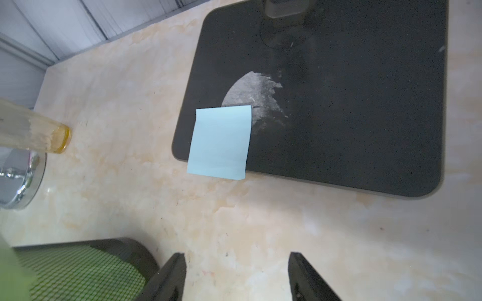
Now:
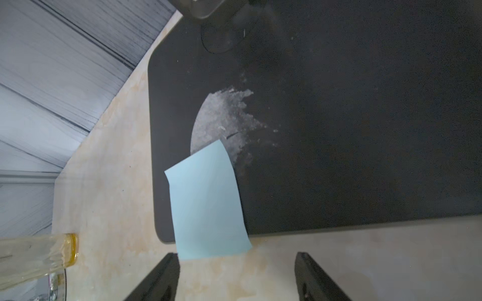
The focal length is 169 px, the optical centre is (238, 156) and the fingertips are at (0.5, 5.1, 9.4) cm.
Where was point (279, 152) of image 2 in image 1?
[284, 129]
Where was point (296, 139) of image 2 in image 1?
[296, 126]
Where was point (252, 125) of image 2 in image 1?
[273, 106]
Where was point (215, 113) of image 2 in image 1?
[251, 86]
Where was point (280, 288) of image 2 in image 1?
[252, 207]
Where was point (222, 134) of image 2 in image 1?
[251, 103]
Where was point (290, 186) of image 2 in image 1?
[282, 150]
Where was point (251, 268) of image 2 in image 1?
[236, 192]
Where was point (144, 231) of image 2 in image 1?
[154, 147]
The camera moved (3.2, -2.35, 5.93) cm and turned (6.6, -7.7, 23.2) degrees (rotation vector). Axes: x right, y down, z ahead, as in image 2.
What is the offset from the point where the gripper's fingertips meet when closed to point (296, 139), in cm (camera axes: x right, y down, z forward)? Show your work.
In image 1: (296, 126)
Lens distortion: small
With the camera's turn undone = (296, 126) rotated by (-6.6, 7.7, -23.2) degrees = (307, 119)
Parallax in y = 119 - 139 = -20 px
Pixels from centre = 119 - 156 = -37 px
Depth = (focal length * move down - pixels from centre * move ahead) / parallax = (169 * (-2.35) - (-37) * 5.93) / (-20) = (-397.15 - (-219.41)) / (-20) = -177.74 / (-20) = 8.9 cm
Right of the camera = (x - centre x) * depth / focal length = (296 - 238) * 8.9 / 169 = 3.1 cm
Down from the camera = (y - centre y) * depth / focal length = (139 - 156) * 8.9 / 169 = -0.9 cm
From the fingertips = (right, down, depth) - fingertips = (3.1, -0.9, 8.9) - (0.5, 5.1, 9.4) = (2.6, -6.0, -0.5) cm
Is that point where the fingertips would close? no
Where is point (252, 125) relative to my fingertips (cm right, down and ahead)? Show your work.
In image 1: (273, 106)
Lens distortion: small, but non-square pixels can throw off triangulation
Depth: about 11.5 cm
Right of the camera = (x - centre x) * depth / focal length = (252 - 238) * 11.5 / 169 = 1.0 cm
Down from the camera = (y - centre y) * depth / focal length = (125 - 156) * 11.5 / 169 = -2.1 cm
From the fingertips = (right, down, depth) - fingertips = (1.0, -2.1, 11.5) - (0.5, 5.1, 9.4) = (0.5, -7.2, 2.1) cm
Is that point where the fingertips would close? no
